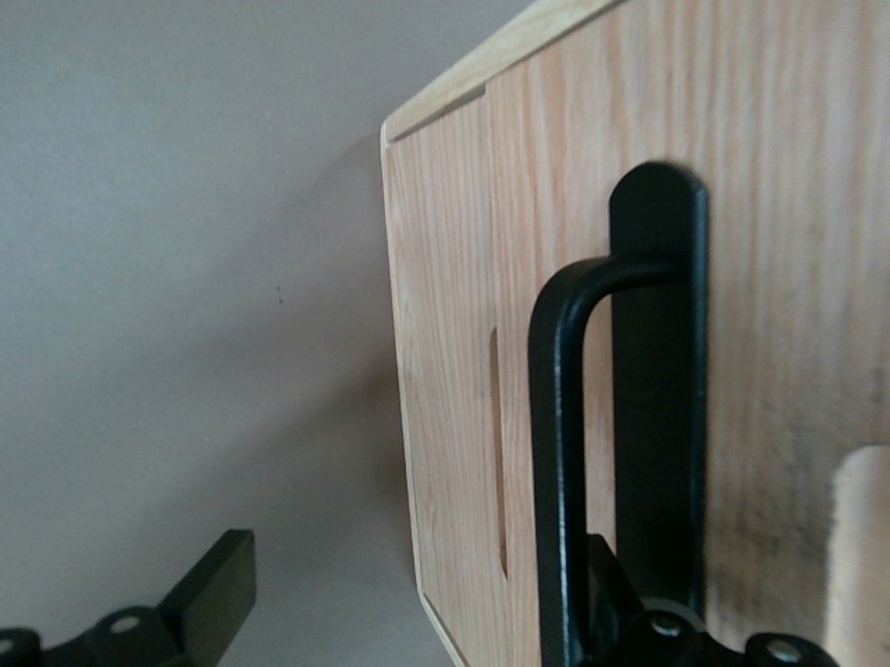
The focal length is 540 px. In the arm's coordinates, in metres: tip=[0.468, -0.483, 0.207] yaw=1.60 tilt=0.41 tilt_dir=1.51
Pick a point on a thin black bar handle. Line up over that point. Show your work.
Thin black bar handle: at (559, 459)
Spot straight below the gripper: (304, 368)
Error right in the image ≈ 0.019 m
Error up in the image ≈ 0.034 m (measured in the arm's xy plane; from this camera angle, the point appears below the landing spot)
Image right, in the arm's axes = (cos(yaw), sin(yaw)) = (cos(1.60), sin(1.60)) = (-0.029, 1.000)
Image up, in the arm's axes = (-sin(yaw), cos(yaw)) = (-1.000, -0.029)
Move = error right * image right + error up * image up = 0.019 * (-0.029, 1.000) + 0.034 * (-1.000, -0.029) = (-0.035, 0.018) m
New position = tip + move = (0.468, -0.483) + (-0.035, 0.018) = (0.433, -0.465) m
Length of the move = sqrt((-0.035)^2 + 0.018^2) = 0.039 m
Lined up before moving (within 0.02 m)? 0.039 >= 0.02, so no
